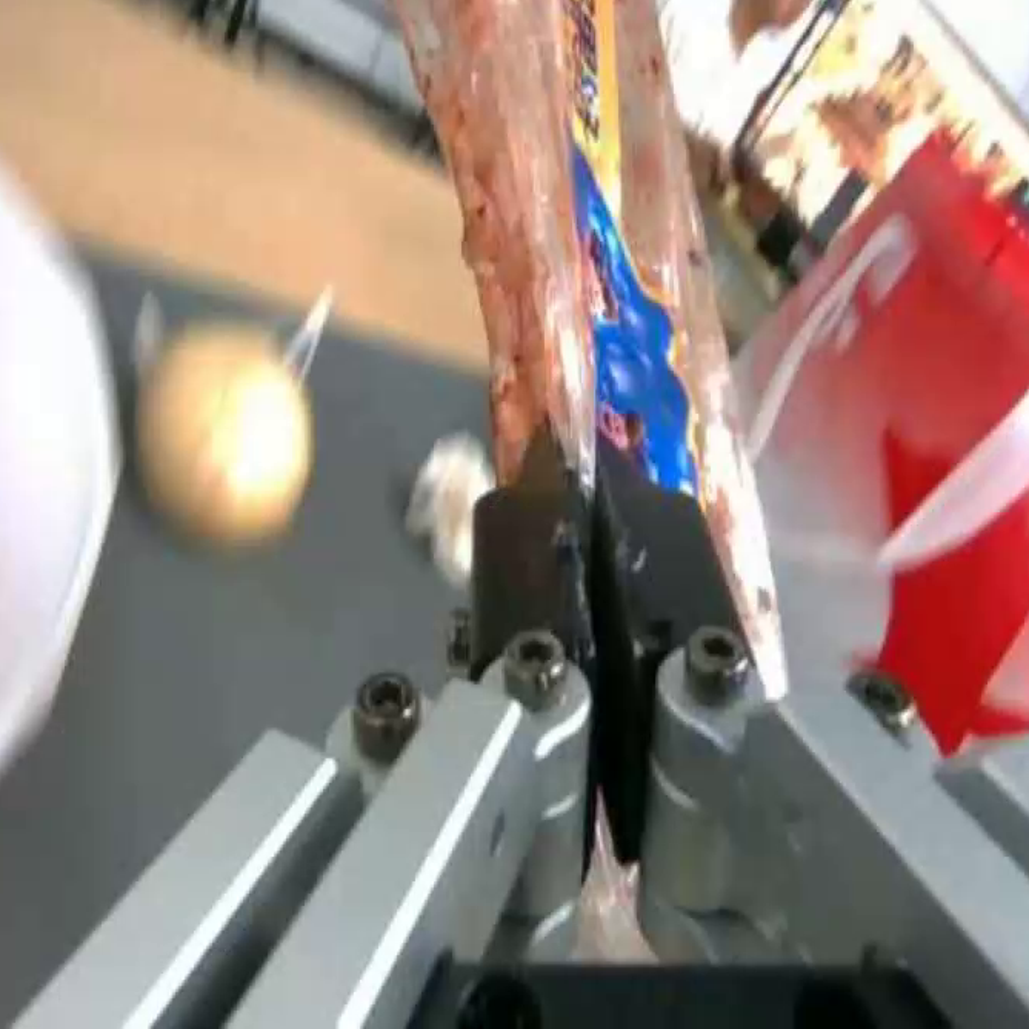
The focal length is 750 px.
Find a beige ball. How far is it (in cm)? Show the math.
Location: (223, 426)
Opposite edges: (137, 435), (311, 435)
Apparent size = 311 - 137 = 174 px
Physical size ≈ 6.9 cm
Distance = focal length · physical size / apparent size = 750 · 6.9 / 174 = 29.7 cm
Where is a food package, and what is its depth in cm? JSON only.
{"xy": [525, 16], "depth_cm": 13.4}
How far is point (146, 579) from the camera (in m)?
0.291
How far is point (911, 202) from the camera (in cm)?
37.7
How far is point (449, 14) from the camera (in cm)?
13.6
